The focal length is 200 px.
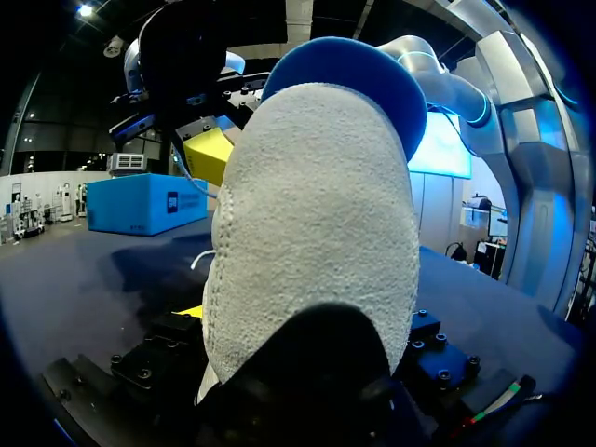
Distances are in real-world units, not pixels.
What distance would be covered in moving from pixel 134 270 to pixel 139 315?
0.361 feet

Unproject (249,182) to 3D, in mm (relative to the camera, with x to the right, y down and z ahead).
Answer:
(-16, -15, 62)

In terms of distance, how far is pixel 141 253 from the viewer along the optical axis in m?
0.247

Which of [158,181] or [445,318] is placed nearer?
[445,318]

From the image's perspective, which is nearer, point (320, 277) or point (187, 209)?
point (320, 277)

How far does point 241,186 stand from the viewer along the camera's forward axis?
0.063m

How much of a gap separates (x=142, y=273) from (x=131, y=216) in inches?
10.43

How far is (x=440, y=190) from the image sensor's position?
81.02 inches

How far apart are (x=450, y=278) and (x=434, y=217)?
8.220 ft

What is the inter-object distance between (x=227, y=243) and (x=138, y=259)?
0.277 m

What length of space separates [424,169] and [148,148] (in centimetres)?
631.0

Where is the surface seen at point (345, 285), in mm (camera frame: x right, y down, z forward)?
(14, 16, 53)

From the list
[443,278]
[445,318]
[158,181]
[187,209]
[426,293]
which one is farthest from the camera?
[187,209]

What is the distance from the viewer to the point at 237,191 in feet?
0.206

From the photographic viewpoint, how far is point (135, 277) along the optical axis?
17.1cm

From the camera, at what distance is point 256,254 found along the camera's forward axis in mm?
56

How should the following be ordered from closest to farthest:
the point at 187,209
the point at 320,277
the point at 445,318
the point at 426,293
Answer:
the point at 320,277 → the point at 445,318 → the point at 426,293 → the point at 187,209

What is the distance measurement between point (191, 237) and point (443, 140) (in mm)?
2085

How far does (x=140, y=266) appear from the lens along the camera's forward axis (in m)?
0.202

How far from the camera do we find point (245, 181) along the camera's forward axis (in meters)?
0.063

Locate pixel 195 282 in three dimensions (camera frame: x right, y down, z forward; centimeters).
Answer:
(-11.2, 6.1, 19.2)

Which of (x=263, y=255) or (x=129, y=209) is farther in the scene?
(x=129, y=209)

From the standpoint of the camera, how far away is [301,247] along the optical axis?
5.4 centimetres
